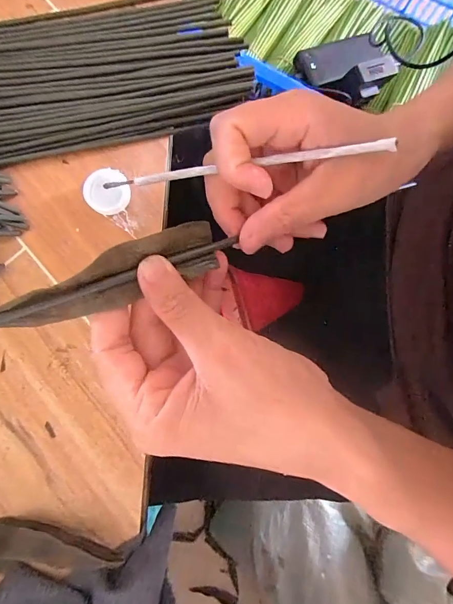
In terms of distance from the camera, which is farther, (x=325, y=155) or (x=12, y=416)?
(x=12, y=416)

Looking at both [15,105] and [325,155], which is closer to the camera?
[325,155]

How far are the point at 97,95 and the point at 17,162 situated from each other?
0.264 ft

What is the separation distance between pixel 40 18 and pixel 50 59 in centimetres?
3.9

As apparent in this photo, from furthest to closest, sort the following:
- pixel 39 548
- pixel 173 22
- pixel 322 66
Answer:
pixel 322 66
pixel 173 22
pixel 39 548

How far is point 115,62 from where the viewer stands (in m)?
0.28

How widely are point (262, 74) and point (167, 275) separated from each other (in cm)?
55.3

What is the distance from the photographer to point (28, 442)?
0.872 ft

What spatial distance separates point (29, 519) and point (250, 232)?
0.24 metres

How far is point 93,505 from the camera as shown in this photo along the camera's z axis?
0.27 m

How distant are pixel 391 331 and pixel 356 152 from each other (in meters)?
0.21

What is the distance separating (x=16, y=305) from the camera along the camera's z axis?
0.15 meters

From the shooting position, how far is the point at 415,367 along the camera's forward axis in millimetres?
339

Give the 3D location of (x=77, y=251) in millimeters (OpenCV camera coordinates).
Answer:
(-111, -39, 274)

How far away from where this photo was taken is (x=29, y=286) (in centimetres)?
27.3

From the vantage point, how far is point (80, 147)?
0.28 m

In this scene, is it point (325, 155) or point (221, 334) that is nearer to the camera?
point (221, 334)

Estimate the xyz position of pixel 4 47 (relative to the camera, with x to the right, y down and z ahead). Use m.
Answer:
(-0.177, -0.203, 0.273)

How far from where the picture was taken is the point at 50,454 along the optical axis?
266 millimetres

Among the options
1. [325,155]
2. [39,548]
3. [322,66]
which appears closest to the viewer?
[325,155]

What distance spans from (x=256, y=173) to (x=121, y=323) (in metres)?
0.09

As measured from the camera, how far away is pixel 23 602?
0.821 ft

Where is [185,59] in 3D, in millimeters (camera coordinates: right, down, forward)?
(-32, -192, 278)
